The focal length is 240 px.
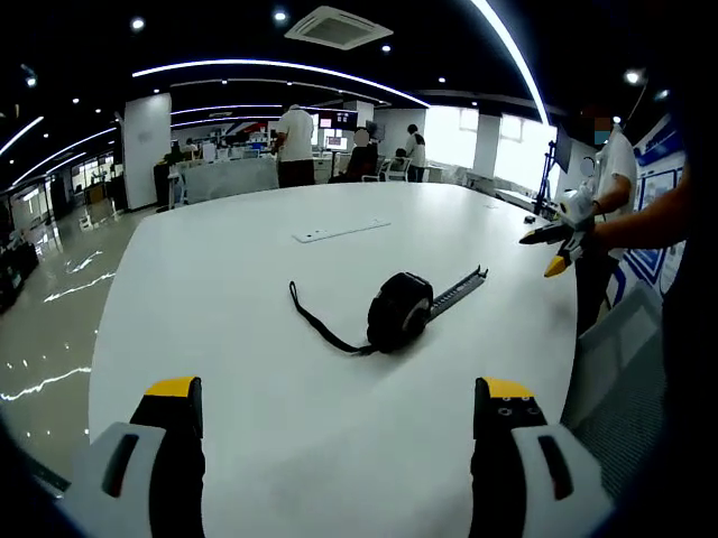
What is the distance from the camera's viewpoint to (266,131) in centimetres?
528.1

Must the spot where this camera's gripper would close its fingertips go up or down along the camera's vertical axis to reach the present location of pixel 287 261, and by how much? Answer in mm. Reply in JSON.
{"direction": "up", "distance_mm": 82}

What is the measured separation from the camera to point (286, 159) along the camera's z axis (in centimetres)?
272.5

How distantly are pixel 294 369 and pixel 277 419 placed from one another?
6.3 centimetres

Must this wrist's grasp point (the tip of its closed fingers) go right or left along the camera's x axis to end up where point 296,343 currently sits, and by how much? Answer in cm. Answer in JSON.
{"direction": "left", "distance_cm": 6.5}

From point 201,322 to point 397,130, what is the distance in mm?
7323

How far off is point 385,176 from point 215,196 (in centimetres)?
370.1

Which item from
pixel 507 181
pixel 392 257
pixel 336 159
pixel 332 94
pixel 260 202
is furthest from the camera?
pixel 332 94

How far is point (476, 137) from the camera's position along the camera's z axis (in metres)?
4.47

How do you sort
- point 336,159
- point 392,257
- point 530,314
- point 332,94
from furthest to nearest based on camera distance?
point 332,94 → point 336,159 → point 392,257 → point 530,314

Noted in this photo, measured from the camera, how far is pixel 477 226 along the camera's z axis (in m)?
0.79

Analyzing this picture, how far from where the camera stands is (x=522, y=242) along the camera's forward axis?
417 millimetres

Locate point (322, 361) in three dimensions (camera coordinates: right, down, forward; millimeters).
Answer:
(-28, 98, 249)

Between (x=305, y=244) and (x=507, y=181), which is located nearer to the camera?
(x=305, y=244)

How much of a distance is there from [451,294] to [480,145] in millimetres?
6015

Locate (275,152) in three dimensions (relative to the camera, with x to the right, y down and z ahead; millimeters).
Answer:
(-995, -1662, 2823)

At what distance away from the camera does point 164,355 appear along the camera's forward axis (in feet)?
0.70

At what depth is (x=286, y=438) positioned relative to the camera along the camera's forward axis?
165mm

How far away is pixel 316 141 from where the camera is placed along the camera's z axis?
4.16 meters

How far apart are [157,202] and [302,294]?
565.8 centimetres

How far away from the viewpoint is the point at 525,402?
68mm

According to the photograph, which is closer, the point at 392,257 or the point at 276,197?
the point at 392,257

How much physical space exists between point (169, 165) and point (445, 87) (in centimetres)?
575.0

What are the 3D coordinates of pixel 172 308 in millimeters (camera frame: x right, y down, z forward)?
(-270, 54, 285)

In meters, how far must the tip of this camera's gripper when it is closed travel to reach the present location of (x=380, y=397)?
0.12

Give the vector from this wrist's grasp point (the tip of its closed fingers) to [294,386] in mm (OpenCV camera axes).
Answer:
(-58, 56, 101)
